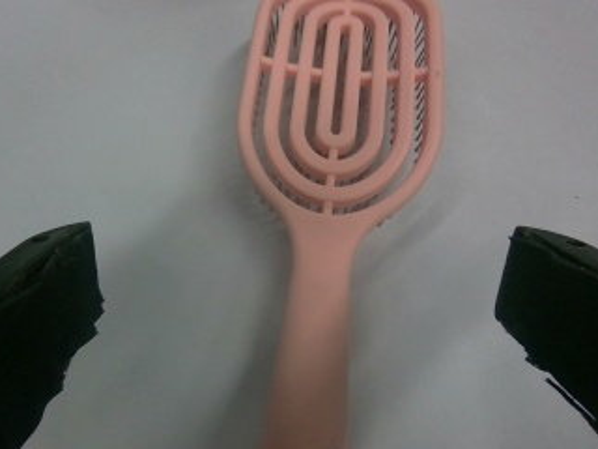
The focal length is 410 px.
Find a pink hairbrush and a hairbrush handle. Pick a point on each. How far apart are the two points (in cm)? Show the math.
Pink hairbrush: at (341, 116), depth ≈ 15.1 cm
Hairbrush handle: at (307, 406), depth ≈ 12.3 cm
Gap in the image plane ≈ 9.7 cm
Depth gap = 15.1 − 12.3 = 2.8 cm
Total distance = √(gap in the image plane² + depth gap²) = √(9.7² + 2.8²) = 10.1 cm
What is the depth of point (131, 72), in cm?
20.5
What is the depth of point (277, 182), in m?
0.15
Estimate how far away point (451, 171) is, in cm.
17.3
